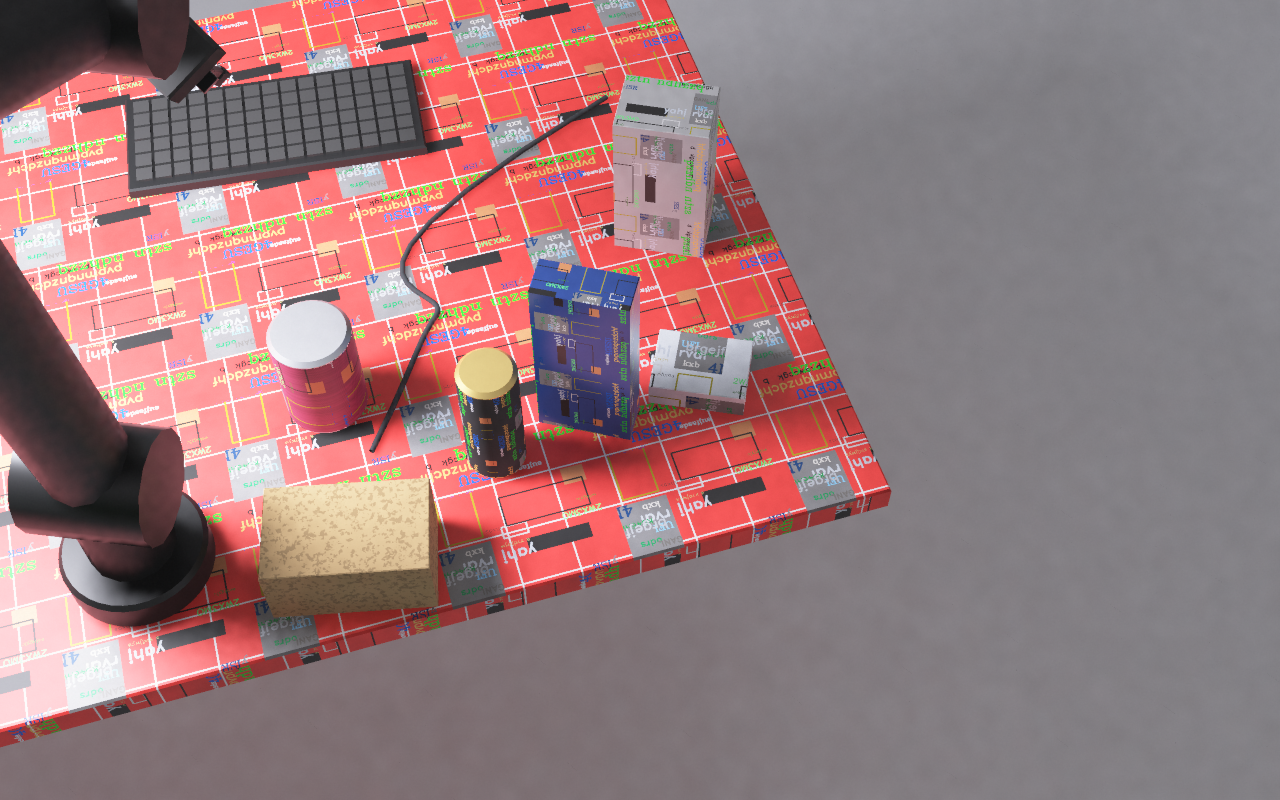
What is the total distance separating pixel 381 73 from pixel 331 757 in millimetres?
1043

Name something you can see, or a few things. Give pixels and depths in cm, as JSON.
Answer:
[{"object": "box", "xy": [664, 164], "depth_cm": 146.9}]

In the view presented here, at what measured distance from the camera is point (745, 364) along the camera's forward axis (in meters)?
1.47

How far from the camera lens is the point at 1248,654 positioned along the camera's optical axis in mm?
2359

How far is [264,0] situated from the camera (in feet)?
10.29

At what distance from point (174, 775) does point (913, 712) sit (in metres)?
1.06

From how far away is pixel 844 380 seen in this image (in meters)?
2.63

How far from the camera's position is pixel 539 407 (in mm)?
1441

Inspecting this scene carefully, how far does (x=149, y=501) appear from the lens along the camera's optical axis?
123.8cm

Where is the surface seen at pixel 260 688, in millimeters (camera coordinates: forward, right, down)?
(2324, -553, 420)

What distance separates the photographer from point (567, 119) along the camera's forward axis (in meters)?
1.67

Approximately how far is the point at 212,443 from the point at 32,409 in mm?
361

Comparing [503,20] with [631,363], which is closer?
[631,363]

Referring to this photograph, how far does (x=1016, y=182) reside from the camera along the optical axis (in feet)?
9.44

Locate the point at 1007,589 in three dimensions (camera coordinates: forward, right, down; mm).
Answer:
(2418, 557, 287)

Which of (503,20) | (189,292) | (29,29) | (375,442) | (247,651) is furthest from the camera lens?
(503,20)

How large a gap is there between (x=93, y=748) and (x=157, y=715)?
0.10 metres

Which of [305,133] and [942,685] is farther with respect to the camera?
[942,685]
